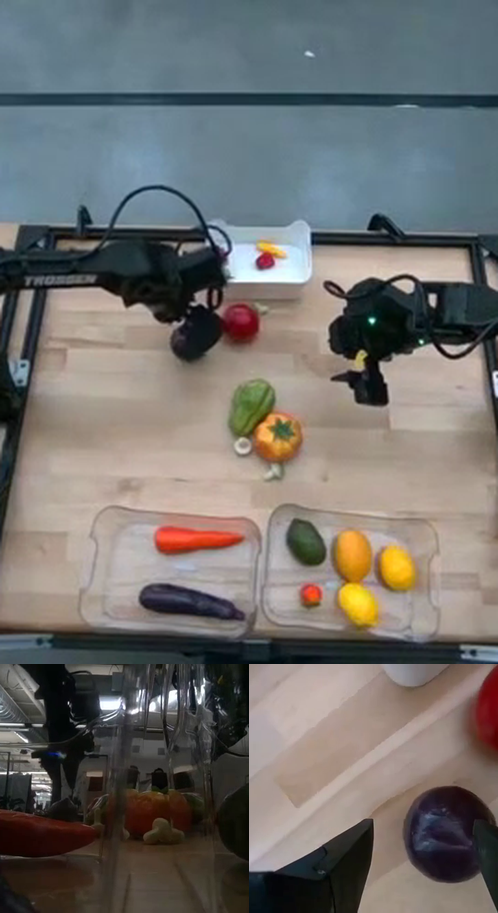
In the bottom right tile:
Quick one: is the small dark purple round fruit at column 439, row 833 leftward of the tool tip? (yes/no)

No.

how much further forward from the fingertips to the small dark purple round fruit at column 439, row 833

2.5 cm.

